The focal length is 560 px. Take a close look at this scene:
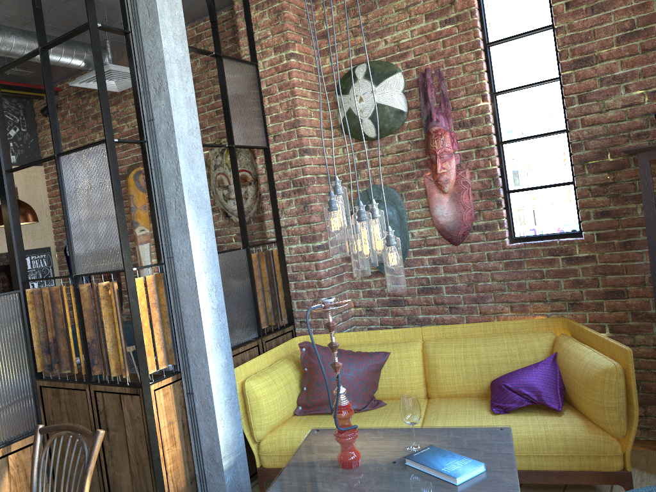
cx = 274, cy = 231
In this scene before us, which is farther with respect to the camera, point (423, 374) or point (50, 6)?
point (50, 6)

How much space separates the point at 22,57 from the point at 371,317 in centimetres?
280

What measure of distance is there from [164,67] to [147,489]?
217cm

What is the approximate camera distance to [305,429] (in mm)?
3161

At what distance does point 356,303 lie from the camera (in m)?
4.11

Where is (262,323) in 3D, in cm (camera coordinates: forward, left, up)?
(374, 8, -61)

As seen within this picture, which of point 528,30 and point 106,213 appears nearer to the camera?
point 106,213

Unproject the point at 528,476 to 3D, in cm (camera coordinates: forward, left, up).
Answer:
(273, -123, -119)

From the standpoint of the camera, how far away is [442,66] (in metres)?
3.60

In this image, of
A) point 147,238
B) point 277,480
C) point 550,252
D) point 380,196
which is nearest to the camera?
point 277,480

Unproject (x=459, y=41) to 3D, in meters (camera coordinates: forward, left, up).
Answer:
(3.53, -1.15, 1.19)

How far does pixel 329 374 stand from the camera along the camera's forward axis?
10.9ft

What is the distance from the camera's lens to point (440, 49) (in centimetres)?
360

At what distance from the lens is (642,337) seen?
312cm

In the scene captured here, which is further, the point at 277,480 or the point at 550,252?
the point at 550,252

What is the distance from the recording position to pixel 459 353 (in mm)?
3366

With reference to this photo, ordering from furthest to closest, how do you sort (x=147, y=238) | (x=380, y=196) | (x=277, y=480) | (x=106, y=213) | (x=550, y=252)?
(x=147, y=238), (x=380, y=196), (x=550, y=252), (x=106, y=213), (x=277, y=480)

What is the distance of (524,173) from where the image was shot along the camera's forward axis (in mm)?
3500

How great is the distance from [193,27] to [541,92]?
281 cm

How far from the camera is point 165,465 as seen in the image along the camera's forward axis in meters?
2.92

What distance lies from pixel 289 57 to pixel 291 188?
2.91ft

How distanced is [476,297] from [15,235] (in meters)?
2.88

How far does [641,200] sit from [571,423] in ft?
4.17
